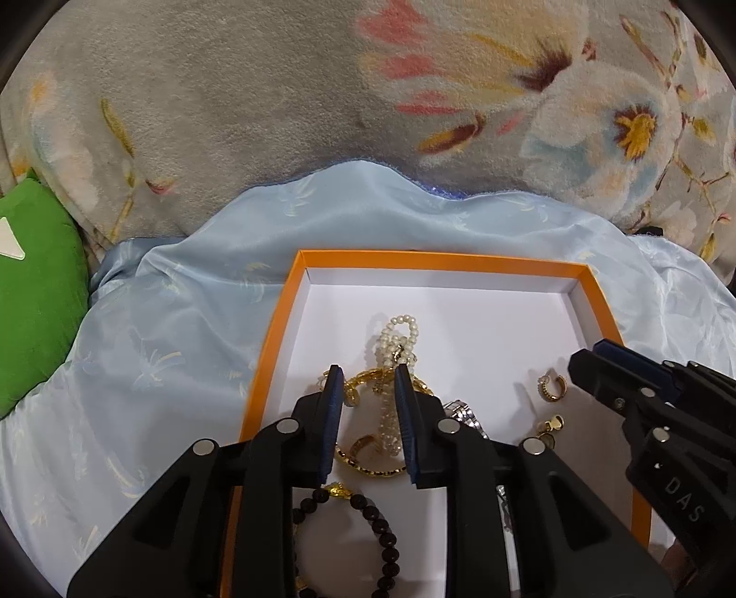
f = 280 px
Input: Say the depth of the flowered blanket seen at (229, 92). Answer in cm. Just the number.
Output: 14.7
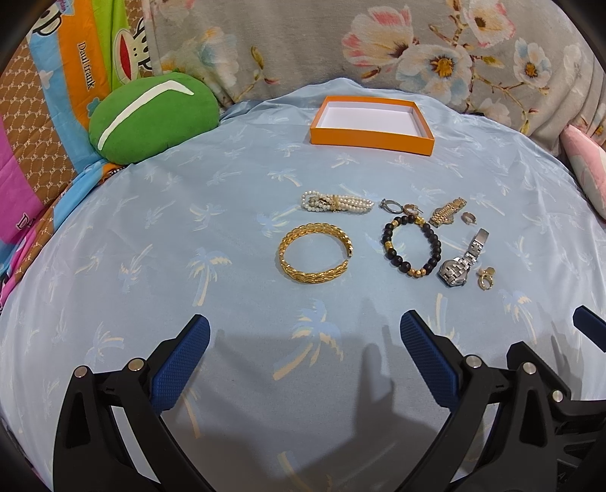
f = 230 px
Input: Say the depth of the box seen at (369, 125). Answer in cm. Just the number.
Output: 40.3
